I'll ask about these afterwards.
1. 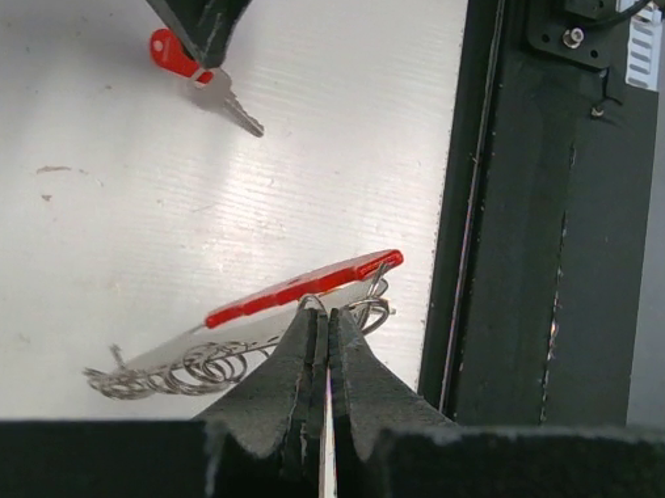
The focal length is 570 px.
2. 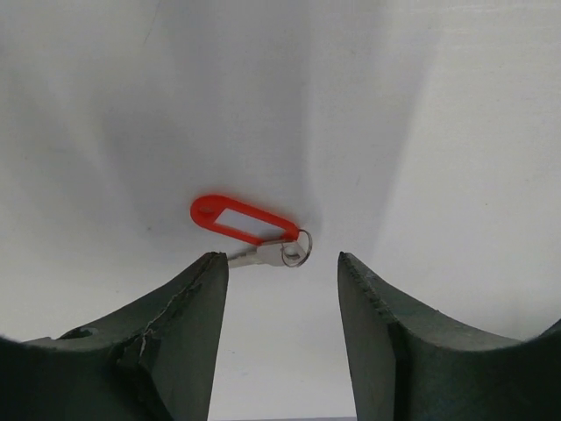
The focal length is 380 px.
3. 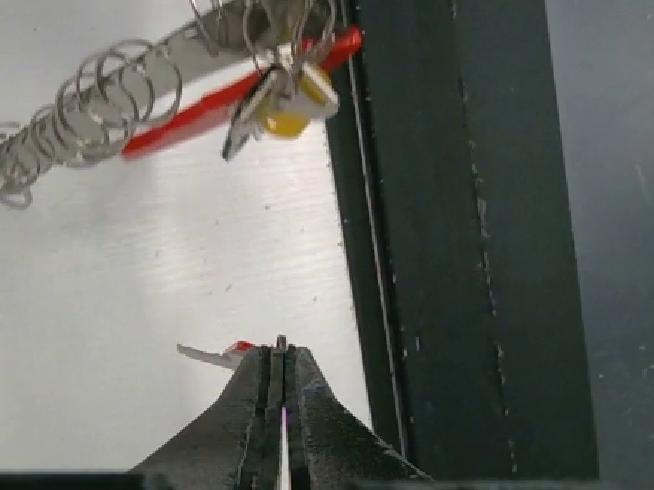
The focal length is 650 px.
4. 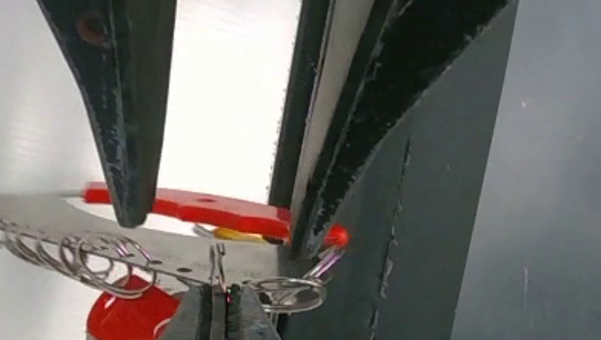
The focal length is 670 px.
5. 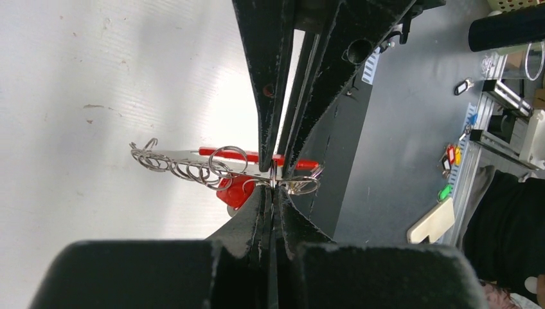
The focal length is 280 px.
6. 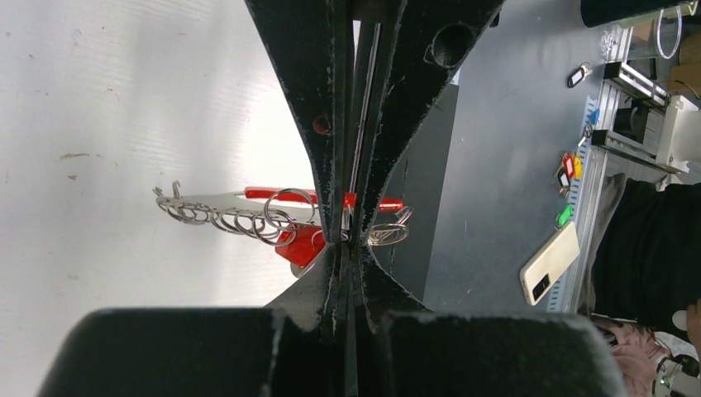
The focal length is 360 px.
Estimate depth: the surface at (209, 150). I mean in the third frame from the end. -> It's roughly 359 millimeters from the lens.
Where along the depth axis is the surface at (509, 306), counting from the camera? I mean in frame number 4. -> I'd say 484 millimeters.
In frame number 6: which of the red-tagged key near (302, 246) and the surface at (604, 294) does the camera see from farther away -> The surface at (604, 294) is more distant.
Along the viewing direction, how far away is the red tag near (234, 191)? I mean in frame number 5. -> Its depth is about 166 millimeters.
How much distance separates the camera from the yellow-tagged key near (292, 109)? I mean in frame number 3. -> The yellow-tagged key near (292, 109) sits about 192 millimeters away.
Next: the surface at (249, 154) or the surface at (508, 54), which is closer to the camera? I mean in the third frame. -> the surface at (249, 154)
